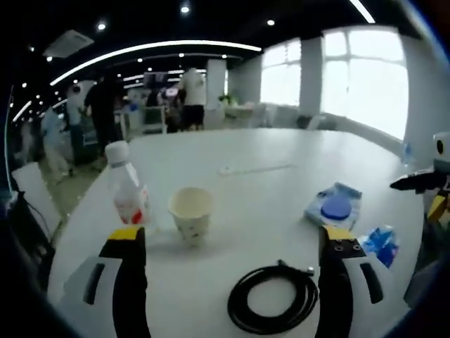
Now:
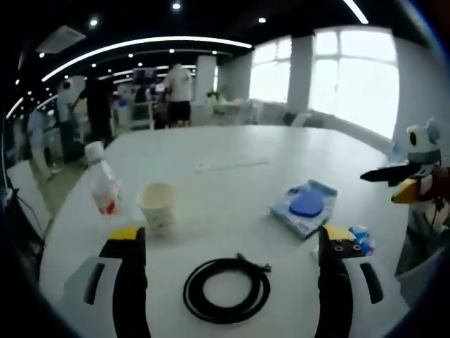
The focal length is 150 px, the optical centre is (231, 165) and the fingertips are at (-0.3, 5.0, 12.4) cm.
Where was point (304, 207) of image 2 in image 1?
[334, 210]
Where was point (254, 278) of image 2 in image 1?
[298, 284]
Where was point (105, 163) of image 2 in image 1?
[130, 166]
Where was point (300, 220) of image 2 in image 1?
[334, 223]
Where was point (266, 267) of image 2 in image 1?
[309, 271]
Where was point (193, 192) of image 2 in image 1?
[222, 197]
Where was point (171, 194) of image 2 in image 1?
[207, 200]
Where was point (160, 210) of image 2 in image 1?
[199, 219]
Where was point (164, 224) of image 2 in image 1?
[199, 233]
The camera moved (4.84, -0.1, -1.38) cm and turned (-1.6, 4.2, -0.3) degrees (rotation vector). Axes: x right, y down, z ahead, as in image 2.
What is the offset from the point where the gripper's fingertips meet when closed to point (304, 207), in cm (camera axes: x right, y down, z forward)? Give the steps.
Same point in image 1: (334, 210)
Lens distortion: too large to triangulate
Depth by eye ≈ 31.1 cm
Right of the camera ≈ 17.2 cm
Down from the camera ≈ 9.8 cm
From the fingertips = (right, down, depth) − fingertips = (17.2, 9.8, 31.1) − (-0.3, 5.0, 12.4) = (17.5, 4.8, 18.7) cm
Between the fingers? no
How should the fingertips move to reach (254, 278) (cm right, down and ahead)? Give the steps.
Same point in image 1: (298, 284)
Lens distortion: too large to triangulate
Depth by eye ≈ 16.5 cm
Right of the camera ≈ 3.3 cm
Down from the camera ≈ 15.9 cm
From the fingertips = (right, down, depth) − fingertips = (3.3, 15.9, 16.5) − (-0.3, 5.0, 12.4) = (3.6, 10.9, 4.1) cm
Between the fingers? no
